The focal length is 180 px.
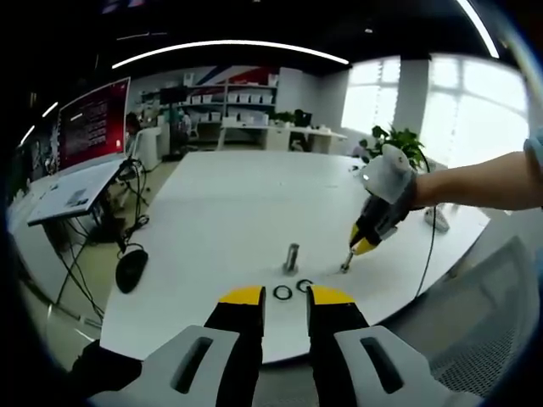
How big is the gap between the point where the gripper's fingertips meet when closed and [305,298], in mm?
212

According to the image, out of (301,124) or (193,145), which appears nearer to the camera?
(301,124)

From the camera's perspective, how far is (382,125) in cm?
285.3

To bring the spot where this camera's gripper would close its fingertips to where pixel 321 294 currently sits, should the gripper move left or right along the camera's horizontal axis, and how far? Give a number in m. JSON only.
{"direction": "right", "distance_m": 0.024}

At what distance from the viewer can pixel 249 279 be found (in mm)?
323

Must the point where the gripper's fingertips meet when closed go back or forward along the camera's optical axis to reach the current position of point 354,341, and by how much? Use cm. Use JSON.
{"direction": "back", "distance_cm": 7.4}

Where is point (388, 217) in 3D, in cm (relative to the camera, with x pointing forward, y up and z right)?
(25.9, -1.6, 17.2)

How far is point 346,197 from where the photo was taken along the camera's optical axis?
0.693 m

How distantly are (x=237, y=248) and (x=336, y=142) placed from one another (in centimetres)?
364.6

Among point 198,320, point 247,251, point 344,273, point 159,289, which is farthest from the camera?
point 247,251

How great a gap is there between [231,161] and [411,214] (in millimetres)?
951

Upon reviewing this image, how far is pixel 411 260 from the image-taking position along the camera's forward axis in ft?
1.301

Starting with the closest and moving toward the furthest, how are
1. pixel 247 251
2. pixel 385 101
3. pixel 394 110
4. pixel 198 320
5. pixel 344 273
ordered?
1. pixel 198 320
2. pixel 344 273
3. pixel 247 251
4. pixel 394 110
5. pixel 385 101

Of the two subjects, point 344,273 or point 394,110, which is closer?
point 344,273

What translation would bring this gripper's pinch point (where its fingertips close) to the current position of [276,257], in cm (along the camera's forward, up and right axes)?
(26.0, -5.8, -1.2)

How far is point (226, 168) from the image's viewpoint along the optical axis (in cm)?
84.8

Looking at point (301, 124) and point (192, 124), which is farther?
point (192, 124)

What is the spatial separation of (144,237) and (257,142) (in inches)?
188.84

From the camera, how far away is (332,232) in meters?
0.485

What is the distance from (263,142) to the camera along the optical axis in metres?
3.475

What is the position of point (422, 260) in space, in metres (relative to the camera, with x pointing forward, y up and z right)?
(0.394, -0.156, 0.411)

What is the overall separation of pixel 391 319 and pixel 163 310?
1.396 ft

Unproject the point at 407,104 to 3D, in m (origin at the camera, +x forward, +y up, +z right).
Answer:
(2.159, 1.764, 2.140)

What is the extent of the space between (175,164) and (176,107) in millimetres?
2346

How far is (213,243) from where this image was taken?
15.50 inches

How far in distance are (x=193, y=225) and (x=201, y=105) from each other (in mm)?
5341

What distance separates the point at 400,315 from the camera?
0.261m
